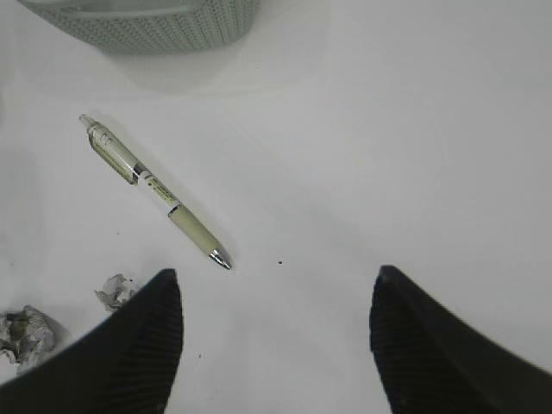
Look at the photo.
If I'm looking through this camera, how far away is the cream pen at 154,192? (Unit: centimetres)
28.4 cm or so.
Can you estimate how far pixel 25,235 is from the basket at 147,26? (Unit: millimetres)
Roughly 167 mm.
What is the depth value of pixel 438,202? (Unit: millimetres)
It's about 287 mm away.
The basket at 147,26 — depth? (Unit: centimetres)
24.2 cm, roughly.
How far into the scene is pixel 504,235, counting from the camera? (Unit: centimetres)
Estimated at 28.3 cm.
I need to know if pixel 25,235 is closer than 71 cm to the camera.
yes
